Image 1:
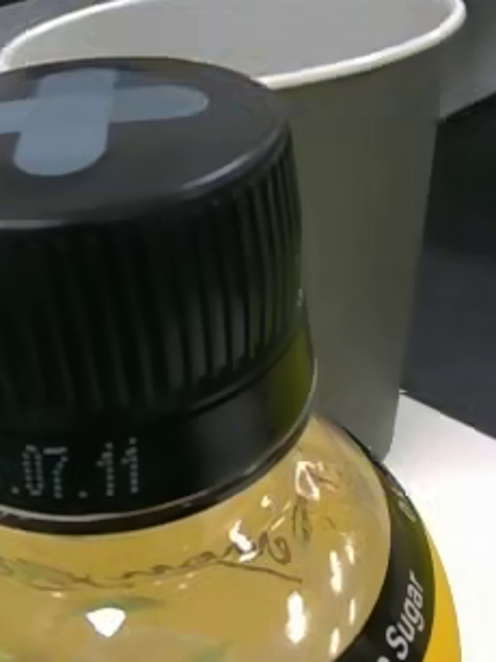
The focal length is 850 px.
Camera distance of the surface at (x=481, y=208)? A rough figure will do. Maybe 2.45 metres.
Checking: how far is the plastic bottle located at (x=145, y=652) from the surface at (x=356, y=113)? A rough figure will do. 0.28 metres or so.
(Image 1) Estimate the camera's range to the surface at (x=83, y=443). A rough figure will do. The camera is 0.07 metres from the surface at (x=83, y=443).
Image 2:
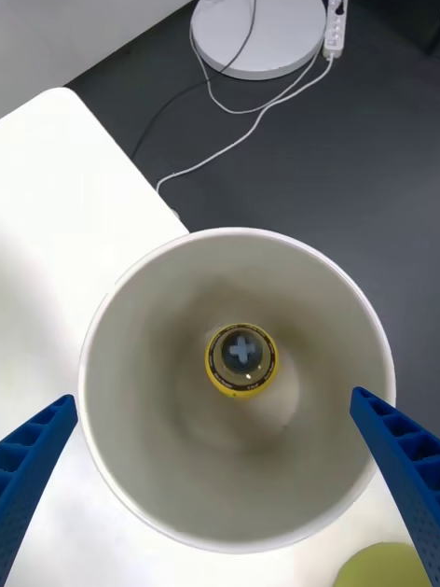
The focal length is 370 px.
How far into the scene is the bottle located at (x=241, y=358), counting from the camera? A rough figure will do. Estimated at 0.26 metres.
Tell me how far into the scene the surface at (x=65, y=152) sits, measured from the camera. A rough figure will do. The depth is 0.57 metres.
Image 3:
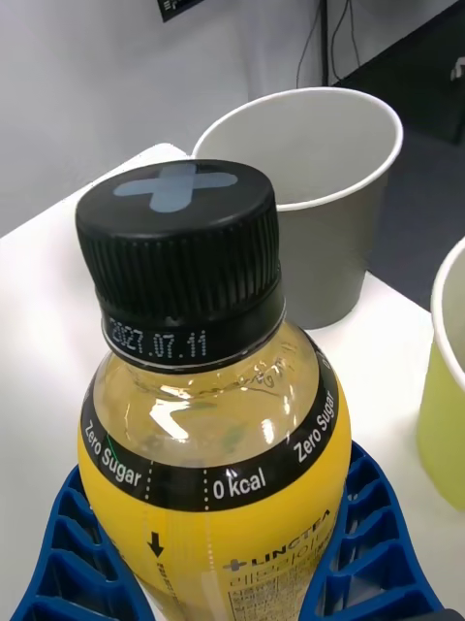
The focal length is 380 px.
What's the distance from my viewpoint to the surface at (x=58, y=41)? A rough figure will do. Estimated at 1.31 metres.
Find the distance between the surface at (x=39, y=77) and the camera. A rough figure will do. I'd say 1.34 metres.
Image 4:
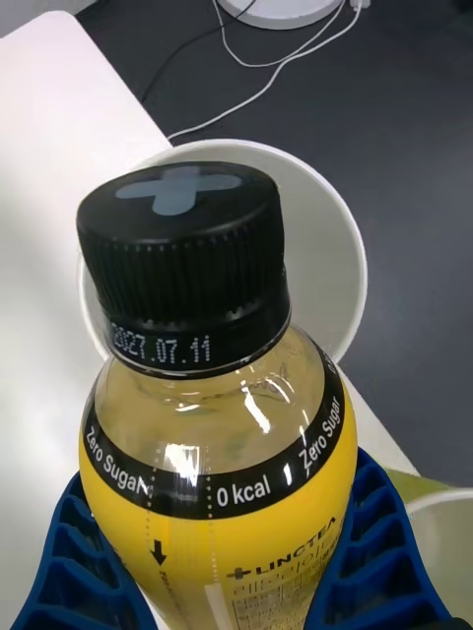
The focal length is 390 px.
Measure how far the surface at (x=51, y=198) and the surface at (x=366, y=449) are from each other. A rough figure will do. Estimated: 0.54 metres.
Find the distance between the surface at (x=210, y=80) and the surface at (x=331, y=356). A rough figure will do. Just about 1.48 metres.
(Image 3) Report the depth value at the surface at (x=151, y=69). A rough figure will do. Roughly 1.55 metres from the viewpoint.
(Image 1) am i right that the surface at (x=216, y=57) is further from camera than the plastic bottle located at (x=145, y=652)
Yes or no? Yes
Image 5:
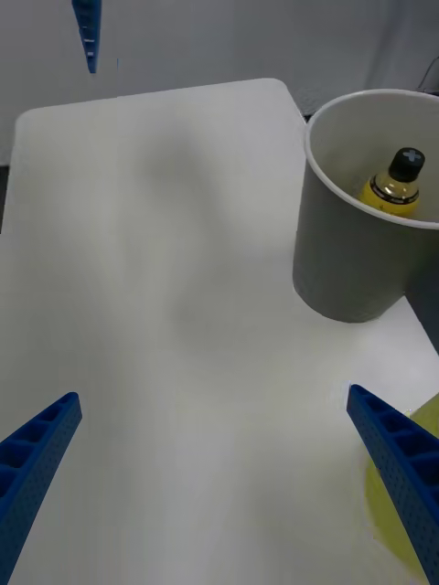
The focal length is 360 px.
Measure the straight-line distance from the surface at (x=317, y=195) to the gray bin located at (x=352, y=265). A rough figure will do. Around 0.09 metres, point to point.
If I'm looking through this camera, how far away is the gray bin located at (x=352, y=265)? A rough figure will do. 0.39 metres.
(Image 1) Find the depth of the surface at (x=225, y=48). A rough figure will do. I'd estimate 0.49 metres.
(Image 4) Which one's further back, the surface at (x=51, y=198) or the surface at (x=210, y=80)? It would be the surface at (x=210, y=80).
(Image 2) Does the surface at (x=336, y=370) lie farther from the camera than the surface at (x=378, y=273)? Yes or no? No
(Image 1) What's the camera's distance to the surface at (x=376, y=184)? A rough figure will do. The depth is 0.36 metres.
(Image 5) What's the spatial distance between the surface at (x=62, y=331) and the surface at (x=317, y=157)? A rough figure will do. Straight line: 0.40 metres.
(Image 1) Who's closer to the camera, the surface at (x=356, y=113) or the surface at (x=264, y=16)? Looks like the surface at (x=356, y=113).
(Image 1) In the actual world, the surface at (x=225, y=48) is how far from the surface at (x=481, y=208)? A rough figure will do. 2.07 metres
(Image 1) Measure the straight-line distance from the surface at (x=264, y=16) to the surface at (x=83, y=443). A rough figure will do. ~0.46 metres
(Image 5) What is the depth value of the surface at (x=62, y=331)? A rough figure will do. Estimated at 0.50 metres.
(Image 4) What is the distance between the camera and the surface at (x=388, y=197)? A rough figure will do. Estimated at 1.29 metres.
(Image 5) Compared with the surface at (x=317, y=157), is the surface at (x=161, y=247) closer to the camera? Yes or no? No
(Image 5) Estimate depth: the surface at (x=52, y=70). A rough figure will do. Estimated at 1.44 metres.
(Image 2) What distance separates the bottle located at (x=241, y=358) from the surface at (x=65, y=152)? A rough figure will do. roughly 0.49 metres
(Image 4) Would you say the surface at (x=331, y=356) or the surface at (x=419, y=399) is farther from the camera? The surface at (x=419, y=399) is more distant.
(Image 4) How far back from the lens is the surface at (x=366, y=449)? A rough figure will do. 0.46 metres or so.
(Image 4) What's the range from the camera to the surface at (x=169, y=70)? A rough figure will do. The camera is 1.44 metres from the surface at (x=169, y=70).
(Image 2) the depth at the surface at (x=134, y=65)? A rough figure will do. Around 1.59 metres.
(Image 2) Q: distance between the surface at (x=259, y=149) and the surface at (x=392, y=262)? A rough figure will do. Around 0.65 metres, point to point.
